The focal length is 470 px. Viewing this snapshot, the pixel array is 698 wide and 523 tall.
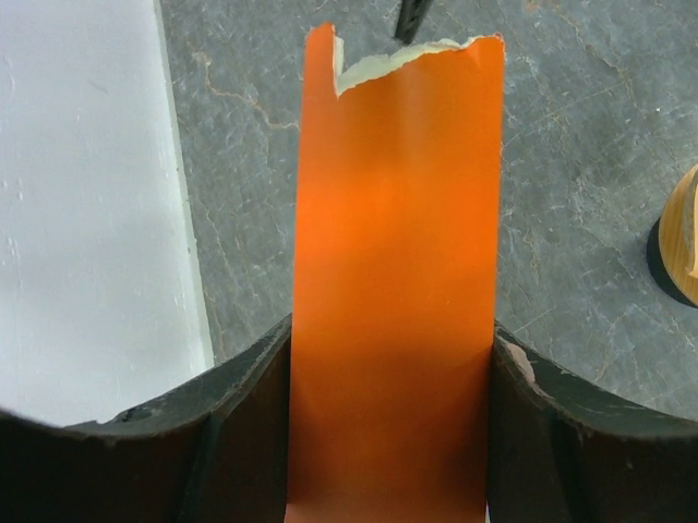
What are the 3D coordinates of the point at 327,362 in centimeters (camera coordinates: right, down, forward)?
(-0.4, 2.3, 10.6)

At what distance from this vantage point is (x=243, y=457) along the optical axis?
8.4 cm

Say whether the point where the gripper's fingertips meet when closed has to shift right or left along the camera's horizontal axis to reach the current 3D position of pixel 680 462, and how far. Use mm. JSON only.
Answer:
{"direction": "right", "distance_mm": 19}

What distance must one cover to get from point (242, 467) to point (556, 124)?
1.340 ft

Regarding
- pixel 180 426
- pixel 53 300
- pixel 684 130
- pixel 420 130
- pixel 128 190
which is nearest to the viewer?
pixel 180 426

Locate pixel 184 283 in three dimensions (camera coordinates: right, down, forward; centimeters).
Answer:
(-19.7, 2.7, 59.2)

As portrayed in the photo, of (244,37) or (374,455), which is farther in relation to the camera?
(244,37)

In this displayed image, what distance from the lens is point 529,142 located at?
412 mm

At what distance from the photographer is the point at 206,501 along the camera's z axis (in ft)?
0.225

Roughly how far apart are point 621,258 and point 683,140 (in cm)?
10.7

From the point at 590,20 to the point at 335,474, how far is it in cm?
44.1

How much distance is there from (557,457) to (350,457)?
5.3 centimetres

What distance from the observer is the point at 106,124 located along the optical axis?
1.840ft

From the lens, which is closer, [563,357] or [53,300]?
[563,357]

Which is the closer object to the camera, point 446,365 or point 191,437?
point 191,437

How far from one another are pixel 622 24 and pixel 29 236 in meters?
0.563

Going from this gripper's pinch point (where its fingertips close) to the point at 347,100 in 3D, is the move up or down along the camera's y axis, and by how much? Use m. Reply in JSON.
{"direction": "up", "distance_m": 0.052}

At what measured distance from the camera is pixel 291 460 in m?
0.114

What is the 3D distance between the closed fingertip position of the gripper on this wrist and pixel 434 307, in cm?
4.9

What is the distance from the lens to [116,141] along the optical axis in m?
0.566

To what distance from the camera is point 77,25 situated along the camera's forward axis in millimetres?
562

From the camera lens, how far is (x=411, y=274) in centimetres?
10.0

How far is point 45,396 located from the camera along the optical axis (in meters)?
0.440

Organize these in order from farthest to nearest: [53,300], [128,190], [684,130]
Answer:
[128,190]
[53,300]
[684,130]

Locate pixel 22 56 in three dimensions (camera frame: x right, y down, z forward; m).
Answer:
(-0.324, -0.205, 0.499)

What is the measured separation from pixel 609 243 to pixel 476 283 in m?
0.336

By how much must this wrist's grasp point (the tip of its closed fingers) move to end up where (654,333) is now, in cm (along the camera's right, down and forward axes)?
(23.5, 3.9, 20.8)
